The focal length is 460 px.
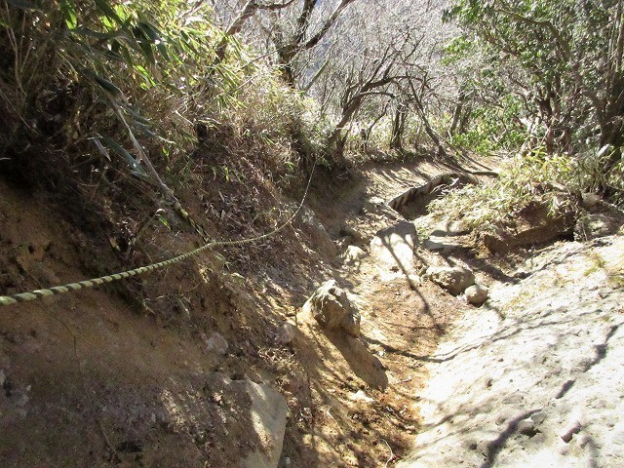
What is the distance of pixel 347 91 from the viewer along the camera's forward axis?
889 cm

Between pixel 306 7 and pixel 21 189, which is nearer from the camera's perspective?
pixel 21 189

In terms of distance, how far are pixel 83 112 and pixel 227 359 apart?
1446 mm

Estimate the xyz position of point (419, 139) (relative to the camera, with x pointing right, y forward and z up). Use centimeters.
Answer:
(291, 1253, 254)

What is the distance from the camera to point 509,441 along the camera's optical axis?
2.31m

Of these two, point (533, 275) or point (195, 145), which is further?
point (533, 275)

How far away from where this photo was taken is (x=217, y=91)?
4.03m

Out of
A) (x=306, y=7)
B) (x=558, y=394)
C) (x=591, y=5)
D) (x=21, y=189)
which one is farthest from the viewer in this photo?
(x=306, y=7)

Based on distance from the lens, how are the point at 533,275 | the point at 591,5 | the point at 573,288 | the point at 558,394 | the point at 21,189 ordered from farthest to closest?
the point at 591,5 → the point at 533,275 → the point at 573,288 → the point at 558,394 → the point at 21,189

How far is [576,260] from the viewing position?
15.3 ft

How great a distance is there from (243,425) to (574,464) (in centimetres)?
147

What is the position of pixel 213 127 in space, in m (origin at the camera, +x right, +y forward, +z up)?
(-0.93, 4.36, 1.00)

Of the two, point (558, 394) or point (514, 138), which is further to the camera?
point (514, 138)

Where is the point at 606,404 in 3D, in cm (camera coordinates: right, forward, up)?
(147, 230, -85)

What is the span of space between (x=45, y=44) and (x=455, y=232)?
548 centimetres

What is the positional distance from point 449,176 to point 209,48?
28.7ft

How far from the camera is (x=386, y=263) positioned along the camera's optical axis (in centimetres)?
566

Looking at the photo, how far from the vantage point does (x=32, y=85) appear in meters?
2.03

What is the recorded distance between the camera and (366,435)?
2.77 metres

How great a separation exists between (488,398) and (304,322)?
1.39 metres

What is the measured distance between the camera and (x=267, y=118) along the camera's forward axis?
222 inches

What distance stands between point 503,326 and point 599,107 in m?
3.54

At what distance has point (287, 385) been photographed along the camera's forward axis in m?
2.72
